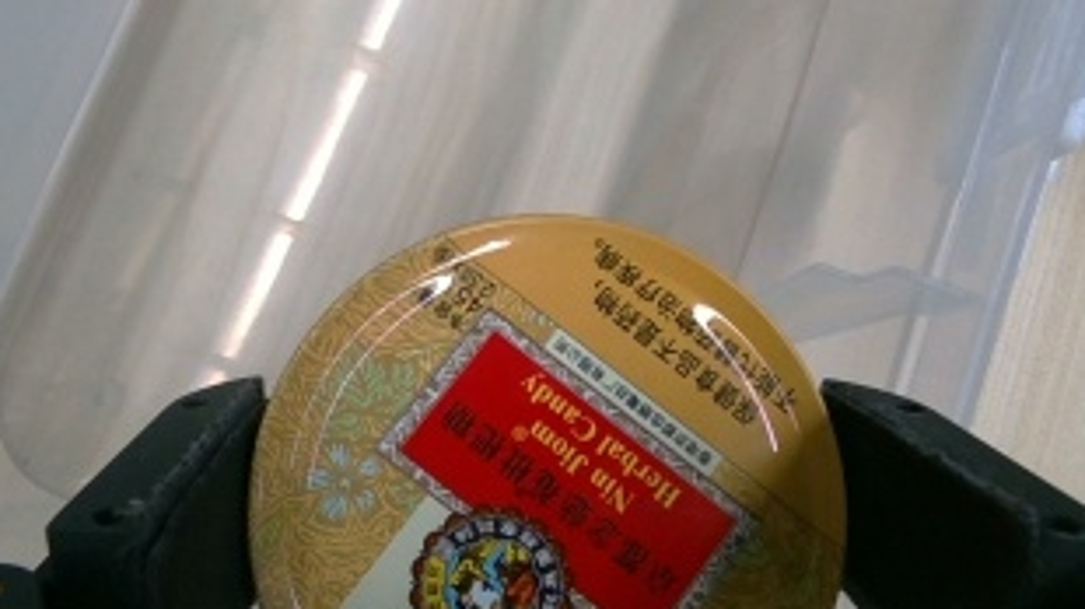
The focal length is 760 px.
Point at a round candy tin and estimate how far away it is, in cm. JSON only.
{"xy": [547, 488], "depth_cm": 8.3}
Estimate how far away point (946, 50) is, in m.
0.223
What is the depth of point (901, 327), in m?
0.213
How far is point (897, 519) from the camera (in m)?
0.083
